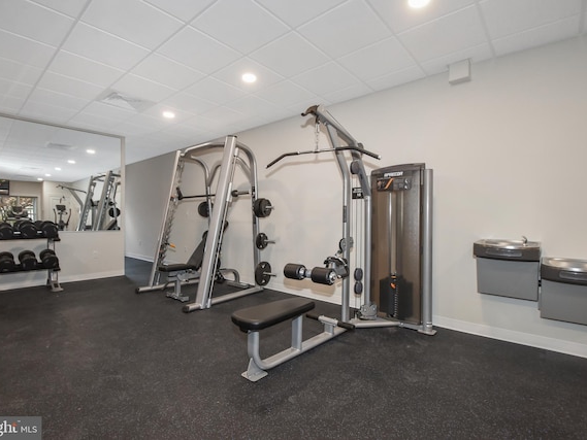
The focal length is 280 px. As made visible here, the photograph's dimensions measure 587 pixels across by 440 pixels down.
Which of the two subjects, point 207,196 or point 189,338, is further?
point 207,196

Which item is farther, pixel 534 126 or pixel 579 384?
pixel 534 126

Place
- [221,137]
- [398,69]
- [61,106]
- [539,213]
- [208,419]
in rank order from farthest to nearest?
[221,137], [61,106], [398,69], [539,213], [208,419]

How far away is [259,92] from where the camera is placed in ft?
11.4

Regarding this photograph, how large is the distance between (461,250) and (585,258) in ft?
2.90

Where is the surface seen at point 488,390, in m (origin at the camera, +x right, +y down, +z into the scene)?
(1.29, 1.13, 1.85)

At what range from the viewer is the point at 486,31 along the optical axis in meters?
2.26

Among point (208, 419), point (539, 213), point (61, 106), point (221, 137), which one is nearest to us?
point (208, 419)

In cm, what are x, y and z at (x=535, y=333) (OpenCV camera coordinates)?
(213, 100, 243)

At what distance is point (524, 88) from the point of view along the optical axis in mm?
2497

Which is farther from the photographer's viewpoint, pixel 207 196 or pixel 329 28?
pixel 207 196

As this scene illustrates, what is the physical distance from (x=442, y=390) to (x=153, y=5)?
3339 millimetres

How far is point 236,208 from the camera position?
5156mm

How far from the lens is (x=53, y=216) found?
498 centimetres

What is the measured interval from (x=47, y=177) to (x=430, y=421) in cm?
662

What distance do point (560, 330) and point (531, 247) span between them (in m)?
0.77

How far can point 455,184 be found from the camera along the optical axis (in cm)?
285

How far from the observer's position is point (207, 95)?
3592 millimetres

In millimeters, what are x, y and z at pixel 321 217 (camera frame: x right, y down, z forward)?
(390, -29, 3927)

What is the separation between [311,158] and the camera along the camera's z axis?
4.03m

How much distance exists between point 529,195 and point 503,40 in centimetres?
135

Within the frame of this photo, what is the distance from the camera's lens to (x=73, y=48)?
2608 millimetres

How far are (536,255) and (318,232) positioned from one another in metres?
2.37
